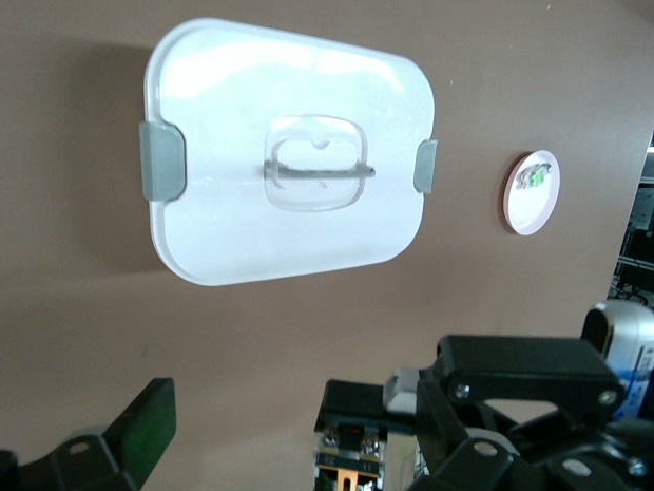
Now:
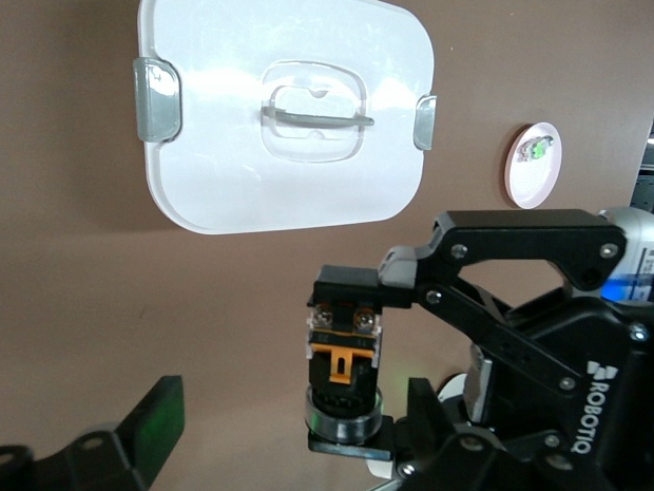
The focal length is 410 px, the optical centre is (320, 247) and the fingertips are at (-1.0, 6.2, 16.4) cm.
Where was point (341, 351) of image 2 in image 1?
[347, 473]
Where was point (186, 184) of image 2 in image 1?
[189, 239]
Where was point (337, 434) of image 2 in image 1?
out of view
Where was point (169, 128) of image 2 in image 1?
[174, 188]
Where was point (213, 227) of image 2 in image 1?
[216, 279]
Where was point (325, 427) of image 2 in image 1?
out of view
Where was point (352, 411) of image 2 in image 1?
out of view
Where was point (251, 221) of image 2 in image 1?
[254, 271]
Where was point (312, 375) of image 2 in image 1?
[319, 489]
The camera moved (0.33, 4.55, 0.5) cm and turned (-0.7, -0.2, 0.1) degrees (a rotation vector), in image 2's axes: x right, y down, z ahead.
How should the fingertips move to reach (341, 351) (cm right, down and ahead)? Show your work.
Match in image 1: (347, 473)
Lens distortion: small
Without the rotation = (347, 473) rotated by (0.7, 0.2, -0.1) degrees = (349, 467)
Shift in y = 467 - 351 = 116 px
Pixels from centre = 467 - 247 = 220 px
Depth = (focal length × move down - pixels from centre × move ahead) / shift = (410 × 4.55 - 220 × 0.5) / 116 = (1865.5 - 110) / 116 = 1755.5 / 116 = 15.1 cm
Right of the camera = (x - centre x) × depth / focal length = (341 - 320) × 15.1 / 410 = 0.8 cm
Down from the camera = (y - centre y) × depth / focal length = (351 - 247) × 15.1 / 410 = 3.8 cm
Offset = (right, down, depth) - fingertips = (0.8, 3.8, 15.1) - (-1.0, 6.2, 16.4) = (1.8, -2.4, -1.3) cm
Would closing now pinch that exact spot? no
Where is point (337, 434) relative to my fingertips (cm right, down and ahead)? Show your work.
Match in image 1: out of view, so can't triangulate
Estimated depth ≈ 17.3 cm
Right of the camera = (x - centre x) × depth / focal length = (337 - 320) × 17.3 / 410 = 0.7 cm
Down from the camera = (y - centre y) × depth / focal length = (434 - 247) × 17.3 / 410 = 7.9 cm
Offset = (right, down, depth) - fingertips = (0.7, 7.9, 17.3) - (-1.0, 6.2, 16.4) = (1.7, 1.7, 0.9) cm
Would closing now pinch that exact spot? no
